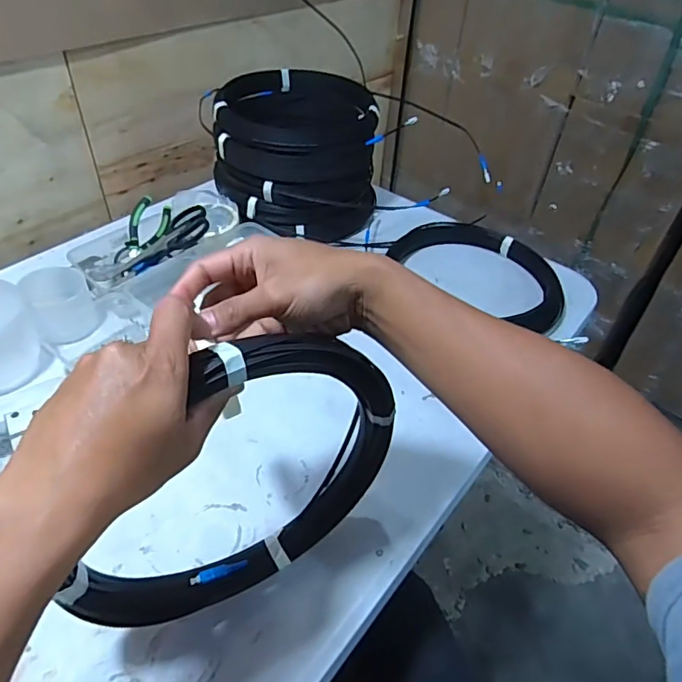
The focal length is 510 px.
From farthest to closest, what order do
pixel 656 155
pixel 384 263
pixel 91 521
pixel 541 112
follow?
pixel 541 112 > pixel 656 155 > pixel 384 263 > pixel 91 521

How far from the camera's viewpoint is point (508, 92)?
4.396 feet

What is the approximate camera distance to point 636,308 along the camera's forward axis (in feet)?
4.619

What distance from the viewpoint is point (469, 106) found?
1.425m

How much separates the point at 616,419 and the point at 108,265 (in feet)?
2.386

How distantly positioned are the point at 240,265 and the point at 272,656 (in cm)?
34.0

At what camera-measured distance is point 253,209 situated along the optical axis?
0.864 m

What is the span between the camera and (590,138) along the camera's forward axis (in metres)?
1.263

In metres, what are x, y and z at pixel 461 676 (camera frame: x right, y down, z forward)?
(0.144, 0.403, 0.618)

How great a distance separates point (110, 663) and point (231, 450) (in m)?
0.232

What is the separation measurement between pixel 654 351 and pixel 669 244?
315 mm

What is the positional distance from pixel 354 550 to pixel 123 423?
1.104 feet

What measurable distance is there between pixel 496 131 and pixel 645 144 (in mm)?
371

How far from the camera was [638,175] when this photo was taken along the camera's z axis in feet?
4.026

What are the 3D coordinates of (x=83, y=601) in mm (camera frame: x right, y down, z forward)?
(-187, 189, 373)

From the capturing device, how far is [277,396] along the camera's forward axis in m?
0.678

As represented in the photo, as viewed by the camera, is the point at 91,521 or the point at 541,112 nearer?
the point at 91,521

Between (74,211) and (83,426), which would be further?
(74,211)

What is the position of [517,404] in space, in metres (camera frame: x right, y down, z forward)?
(0.108, 0.039, 0.315)

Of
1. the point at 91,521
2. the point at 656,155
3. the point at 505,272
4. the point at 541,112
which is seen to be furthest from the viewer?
the point at 541,112

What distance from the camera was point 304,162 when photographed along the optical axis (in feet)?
2.716

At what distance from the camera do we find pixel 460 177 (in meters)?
1.572

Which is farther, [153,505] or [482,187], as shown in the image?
[482,187]
